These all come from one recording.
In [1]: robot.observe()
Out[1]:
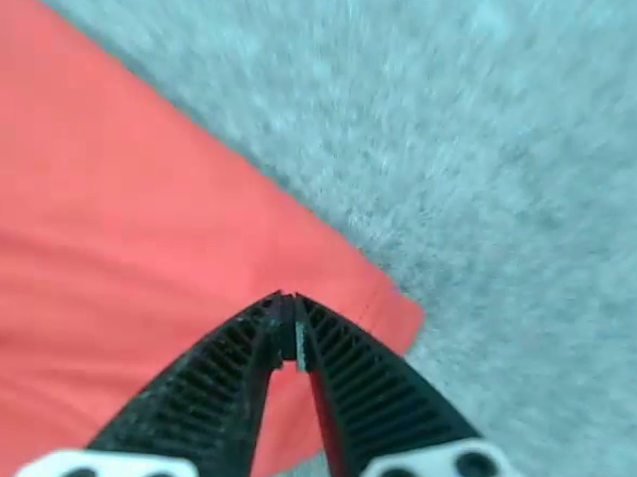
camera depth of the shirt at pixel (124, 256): 191 mm.
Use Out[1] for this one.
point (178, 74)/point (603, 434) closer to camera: Point (178, 74).
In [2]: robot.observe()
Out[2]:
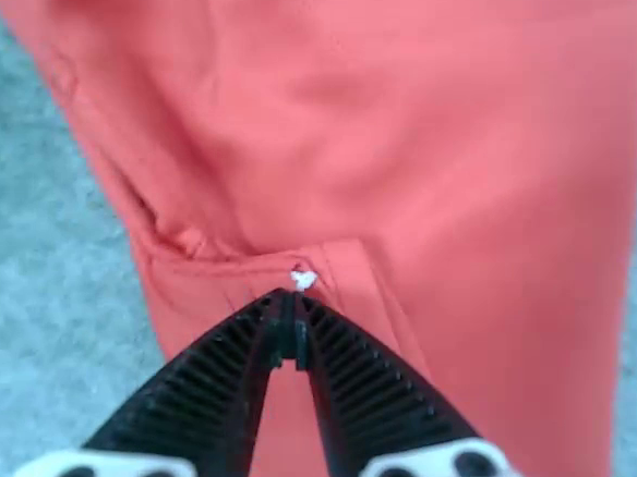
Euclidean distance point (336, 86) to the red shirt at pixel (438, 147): 32 mm.
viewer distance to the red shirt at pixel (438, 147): 132 mm.
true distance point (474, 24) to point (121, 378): 149 mm.
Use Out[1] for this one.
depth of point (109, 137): 187 mm.
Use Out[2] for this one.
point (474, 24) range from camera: 122 mm.
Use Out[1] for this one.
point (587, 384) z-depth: 225 mm.
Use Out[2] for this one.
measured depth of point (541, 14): 121 mm.
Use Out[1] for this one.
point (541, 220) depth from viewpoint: 215 mm.
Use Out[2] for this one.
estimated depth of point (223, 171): 136 mm.
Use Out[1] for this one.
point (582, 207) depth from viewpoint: 217 mm.
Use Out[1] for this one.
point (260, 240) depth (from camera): 197 mm.
